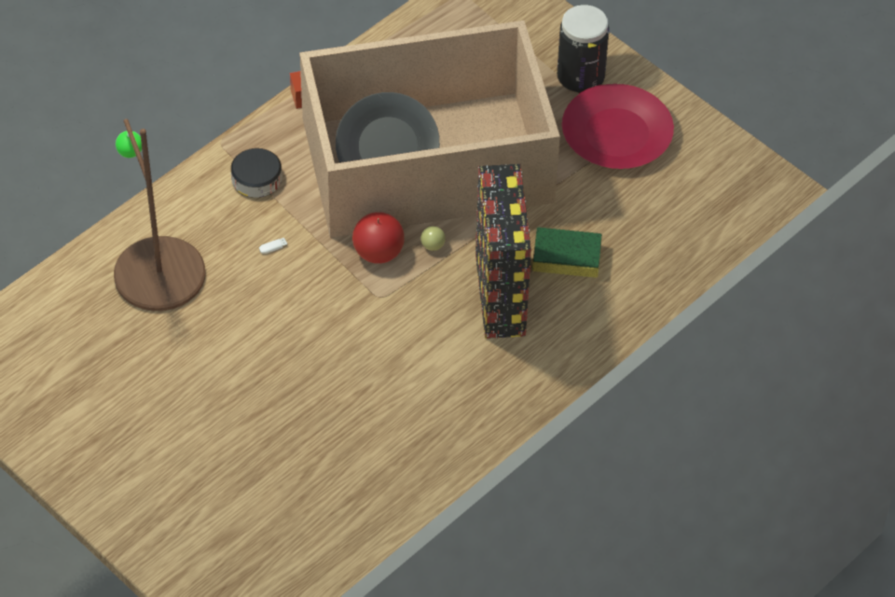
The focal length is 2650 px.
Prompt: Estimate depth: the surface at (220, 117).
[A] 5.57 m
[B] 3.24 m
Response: A

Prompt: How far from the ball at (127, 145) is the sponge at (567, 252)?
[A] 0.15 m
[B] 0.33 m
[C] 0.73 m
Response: C

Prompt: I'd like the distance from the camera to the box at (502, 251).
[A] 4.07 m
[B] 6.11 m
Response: A

